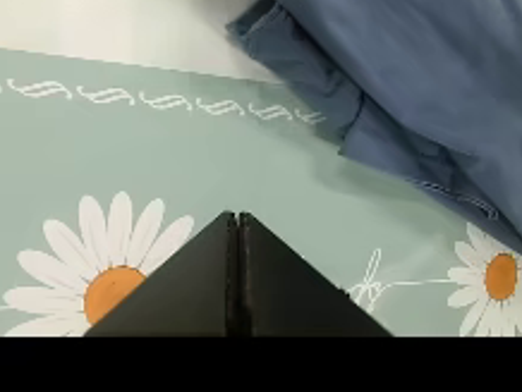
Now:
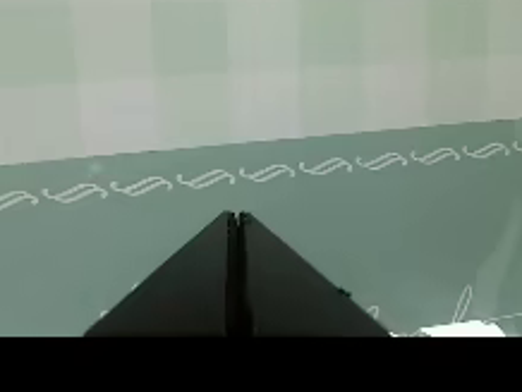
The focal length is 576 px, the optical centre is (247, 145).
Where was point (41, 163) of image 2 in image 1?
[12, 52]
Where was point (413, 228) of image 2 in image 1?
[337, 184]
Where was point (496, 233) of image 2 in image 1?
[402, 202]
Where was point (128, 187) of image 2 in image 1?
[92, 94]
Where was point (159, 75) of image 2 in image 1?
out of view
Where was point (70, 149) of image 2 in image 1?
[43, 44]
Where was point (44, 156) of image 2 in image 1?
[16, 45]
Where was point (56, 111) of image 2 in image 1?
[35, 5]
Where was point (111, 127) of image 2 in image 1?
[85, 33]
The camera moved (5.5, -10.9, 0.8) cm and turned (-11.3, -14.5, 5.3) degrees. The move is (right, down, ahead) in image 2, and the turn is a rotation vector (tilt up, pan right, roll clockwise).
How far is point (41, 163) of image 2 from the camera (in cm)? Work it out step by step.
Same point in image 1: (12, 52)
Lens distortion: small
Corrected for the turn = (12, 52) rotated by (11.3, 14.5, -5.3) degrees = (150, -44)
Parallax in y = -44 − 163 = -207 px
Pixels from centre = -44 − 145 = -189 px
Depth = (focal length × move down − pixels from centre × move ahead) ÷ parallax = (576 × (-10.9) − (-189) × 0.8) ÷ (-207) = (-6278.4 − (-151.2)) ÷ (-207) = -6127.2 ÷ (-207) = 29.6 cm
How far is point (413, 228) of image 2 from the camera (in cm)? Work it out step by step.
Same point in image 1: (337, 184)
Lens distortion: small
Corrected for the turn = (337, 184) rotated by (11.3, 14.5, -5.3) degrees = (496, 52)
Parallax in y = 52 − 228 = -176 px
Pixels from centre = 52 − 145 = -93 px
Depth = (focal length × move down − pixels from centre × move ahead) ÷ parallax = (576 × (-10.9) − (-93) × 0.8) ÷ (-176) = (-6278.4 − (-74.4)) ÷ (-176) = -6204 ÷ (-176) = 35.2 cm
